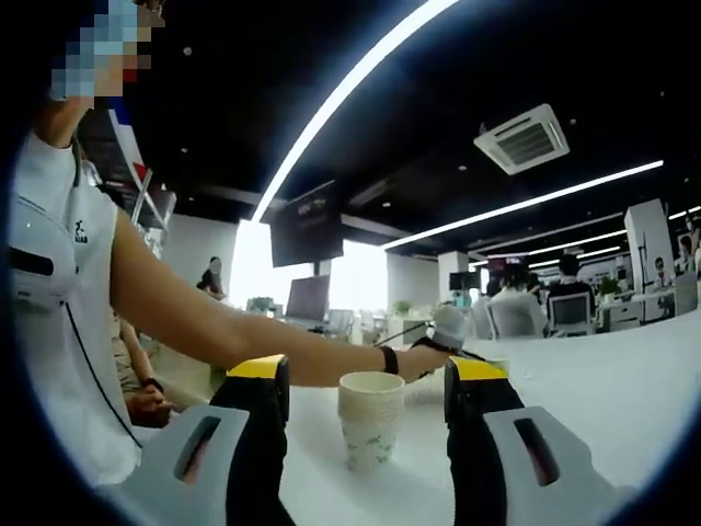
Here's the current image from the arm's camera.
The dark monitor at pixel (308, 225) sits 1.179 m from the camera.
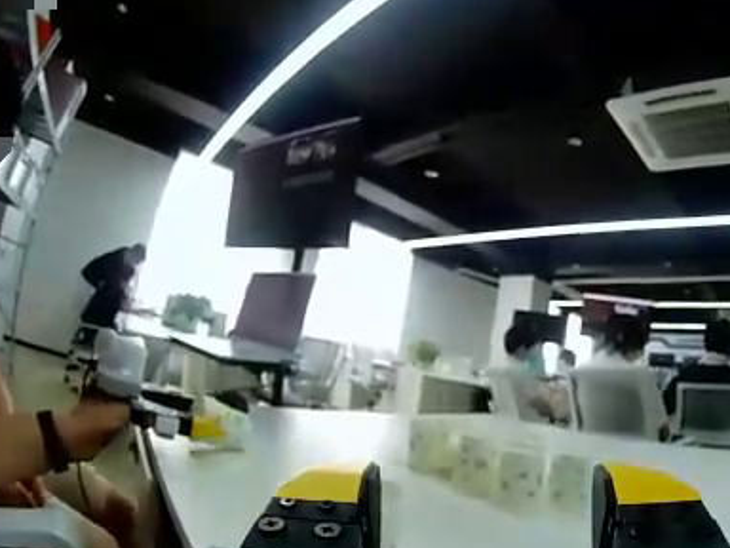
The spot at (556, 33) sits 1.973 m from the camera.
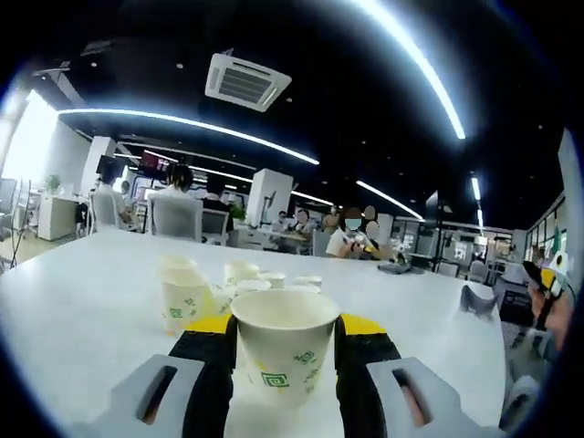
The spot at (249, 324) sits 0.092 m from the camera.
